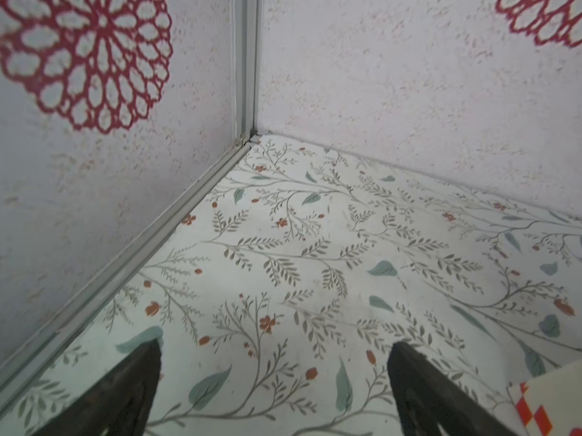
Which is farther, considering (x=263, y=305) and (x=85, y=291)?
(x=85, y=291)

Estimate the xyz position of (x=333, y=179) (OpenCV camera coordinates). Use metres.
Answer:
(0.059, -0.053, 0.362)

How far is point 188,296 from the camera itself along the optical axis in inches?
8.23

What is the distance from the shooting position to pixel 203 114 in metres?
0.36

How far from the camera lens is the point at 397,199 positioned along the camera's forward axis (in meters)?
0.35

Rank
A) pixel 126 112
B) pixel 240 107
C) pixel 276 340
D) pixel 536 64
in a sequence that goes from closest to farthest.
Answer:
1. pixel 276 340
2. pixel 126 112
3. pixel 536 64
4. pixel 240 107

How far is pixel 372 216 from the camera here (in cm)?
31.7

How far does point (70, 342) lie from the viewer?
0.17 m

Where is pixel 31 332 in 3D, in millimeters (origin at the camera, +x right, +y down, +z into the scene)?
(-238, 99, 208)

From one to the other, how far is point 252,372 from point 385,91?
400 millimetres

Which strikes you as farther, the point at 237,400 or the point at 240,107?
the point at 240,107

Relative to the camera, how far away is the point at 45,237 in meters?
0.20

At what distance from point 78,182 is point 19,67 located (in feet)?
0.30

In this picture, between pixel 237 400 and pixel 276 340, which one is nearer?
pixel 237 400

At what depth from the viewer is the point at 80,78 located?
7.48 inches

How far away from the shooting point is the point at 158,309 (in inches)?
7.80

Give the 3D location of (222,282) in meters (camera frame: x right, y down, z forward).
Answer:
(-0.065, 0.055, 0.223)

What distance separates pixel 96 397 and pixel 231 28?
0.44 metres

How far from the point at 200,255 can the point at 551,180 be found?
51.1cm

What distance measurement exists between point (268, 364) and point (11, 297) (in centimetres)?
21.8

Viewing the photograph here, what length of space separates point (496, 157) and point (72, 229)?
563 mm

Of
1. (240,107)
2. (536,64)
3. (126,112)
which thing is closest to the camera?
(126,112)

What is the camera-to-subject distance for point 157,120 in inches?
11.07
